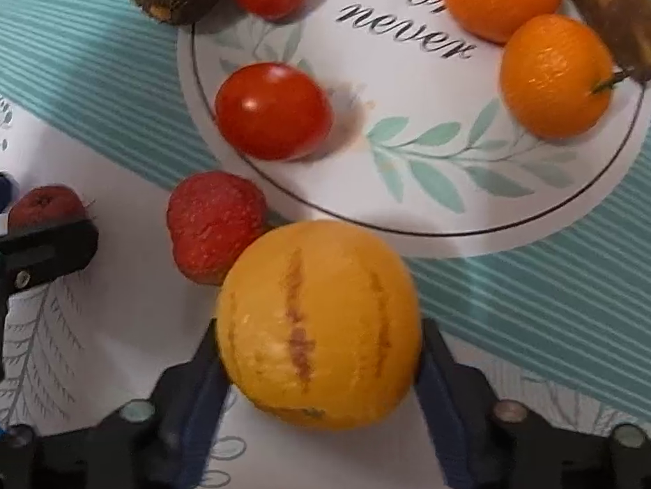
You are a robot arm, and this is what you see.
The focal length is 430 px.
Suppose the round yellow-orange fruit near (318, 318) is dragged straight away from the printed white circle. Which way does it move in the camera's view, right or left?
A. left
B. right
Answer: A.
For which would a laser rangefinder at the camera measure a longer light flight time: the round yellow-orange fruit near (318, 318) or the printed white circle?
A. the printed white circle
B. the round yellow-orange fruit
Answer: A.
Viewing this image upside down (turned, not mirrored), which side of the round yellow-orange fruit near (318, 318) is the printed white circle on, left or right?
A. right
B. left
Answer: B.
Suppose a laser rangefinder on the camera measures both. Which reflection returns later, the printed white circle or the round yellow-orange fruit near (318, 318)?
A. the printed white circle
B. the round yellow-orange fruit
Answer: A.
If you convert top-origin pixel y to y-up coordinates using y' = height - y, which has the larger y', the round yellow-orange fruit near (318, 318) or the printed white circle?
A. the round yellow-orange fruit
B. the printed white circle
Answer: B.
